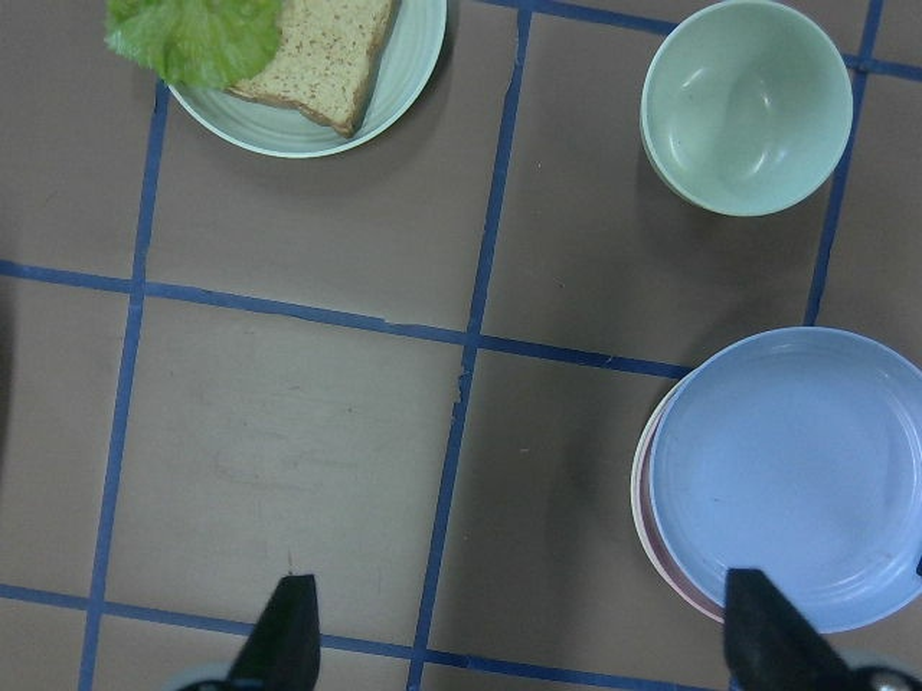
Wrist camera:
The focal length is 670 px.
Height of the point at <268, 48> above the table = 2.9 centimetres
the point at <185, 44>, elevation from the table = 3.5 centimetres
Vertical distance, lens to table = 48.6 centimetres
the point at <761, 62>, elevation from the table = 2.4 centimetres
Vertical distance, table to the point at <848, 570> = 2.4 centimetres
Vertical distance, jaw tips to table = 33.0 centimetres
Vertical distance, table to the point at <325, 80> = 2.6 centimetres
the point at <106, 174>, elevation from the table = 0.0 centimetres
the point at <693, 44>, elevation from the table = 3.3 centimetres
